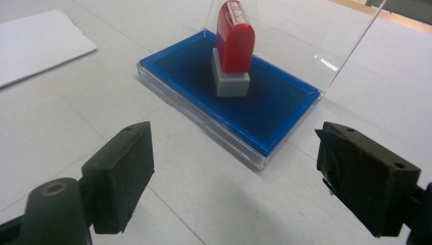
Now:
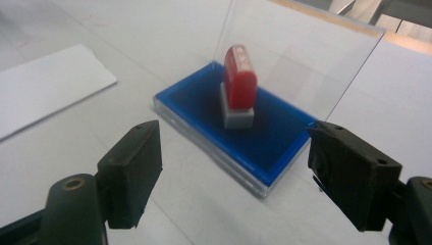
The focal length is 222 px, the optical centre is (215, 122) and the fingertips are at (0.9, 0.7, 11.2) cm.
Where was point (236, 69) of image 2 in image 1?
[232, 23]
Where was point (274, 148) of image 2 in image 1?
[272, 117]
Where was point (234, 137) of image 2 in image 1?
[228, 105]
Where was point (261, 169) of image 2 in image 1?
[258, 140]
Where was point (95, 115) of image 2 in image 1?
[70, 83]
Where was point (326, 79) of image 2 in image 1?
[323, 52]
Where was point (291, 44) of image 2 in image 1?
[287, 18]
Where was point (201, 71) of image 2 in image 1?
[190, 39]
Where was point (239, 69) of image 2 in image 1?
[235, 23]
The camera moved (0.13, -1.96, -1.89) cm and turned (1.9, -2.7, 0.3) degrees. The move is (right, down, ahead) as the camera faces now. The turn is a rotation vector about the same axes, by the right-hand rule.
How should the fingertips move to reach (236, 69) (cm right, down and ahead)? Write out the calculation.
Match in image 1: (232, 23)
Lens distortion: small
With the camera's turn undone = (232, 23) rotated by (-1.9, 2.7, -0.3) degrees = (242, 31)
Parallax in y = 31 - 69 = -38 px
Pixels from centre = 31 - 122 = -91 px
Depth = (focal length * move down - pixels from centre * move ahead) / parallax = (222 * (-1.96) - (-91) * (-1.89)) / (-38) = (-435.12 - 171.99) / (-38) = -607.11 / (-38) = 16.0 cm
Right of the camera = (x - centre x) * depth / focal length = (236 - 215) * 16.0 / 222 = 1.5 cm
Down from the camera = (y - centre y) * depth / focal length = (69 - 122) * 16.0 / 222 = -3.8 cm
From the fingertips = (right, down, depth) - fingertips = (1.5, -3.8, 16.0) - (0.9, 0.7, 11.2) = (0.6, -4.5, 4.8) cm
Is that point where the fingertips would close? no
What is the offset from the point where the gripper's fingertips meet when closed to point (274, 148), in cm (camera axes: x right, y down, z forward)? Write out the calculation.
Match in image 1: (272, 117)
Lens distortion: small
With the camera's turn undone = (272, 117) rotated by (-1.9, 2.7, -0.3) degrees = (283, 124)
Parallax in y = 124 - 148 = -24 px
Pixels from centre = 124 - 122 = 2 px
Depth = (focal length * move down - pixels from centre * move ahead) / parallax = (222 * (-1.96) - 2 * (-1.89)) / (-24) = (-435.12 - (-3.78)) / (-24) = -431.34 / (-24) = 18.0 cm
Right of the camera = (x - centre x) * depth / focal length = (274 - 215) * 18.0 / 222 = 4.8 cm
Down from the camera = (y - centre y) * depth / focal length = (148 - 122) * 18.0 / 222 = 2.1 cm
From the fingertips = (right, down, depth) - fingertips = (4.8, 2.1, 18.0) - (0.9, 0.7, 11.2) = (3.9, 1.4, 6.8) cm
Is that point where the fingertips would close? no
